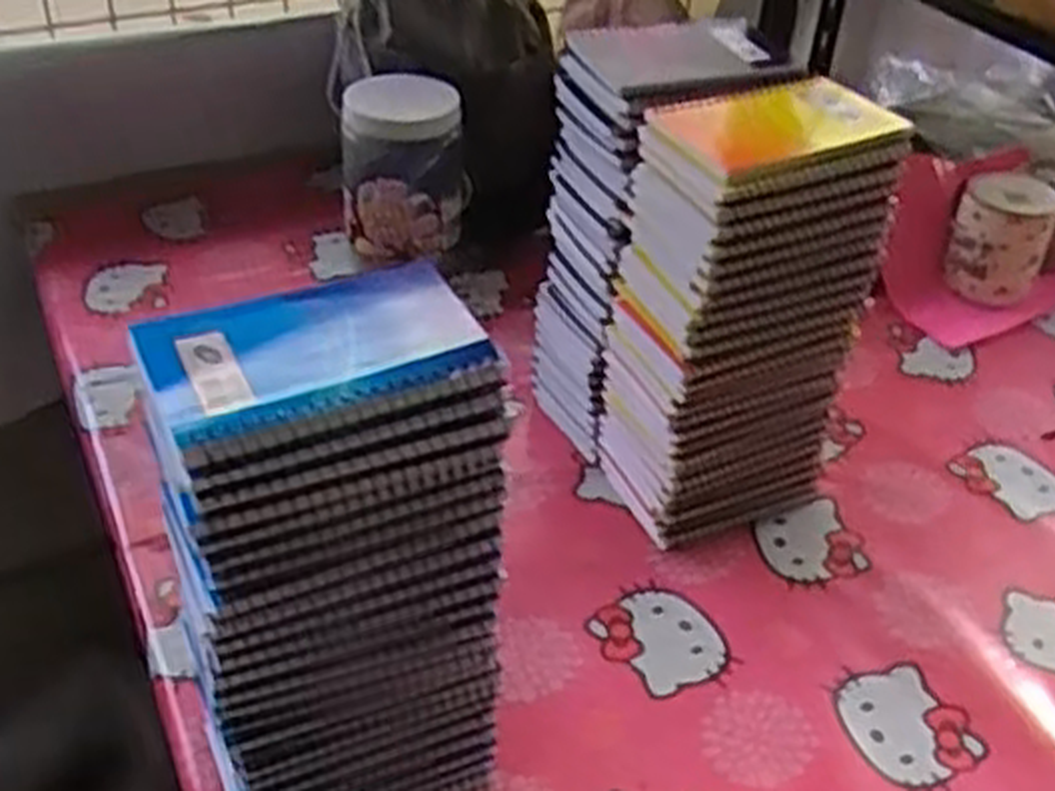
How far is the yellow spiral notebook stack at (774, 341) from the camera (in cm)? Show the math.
Edges: (785, 83), (712, 533)
Real span ≈ 29.3 cm
Span in pixels = √((785 - 712)² + (533 - 83)²) = 456 px
Focal length ≈ 1180 px
Depth = focal length × real span / span in pixels = 1180 × 29.3 / 456 = 75.8 cm
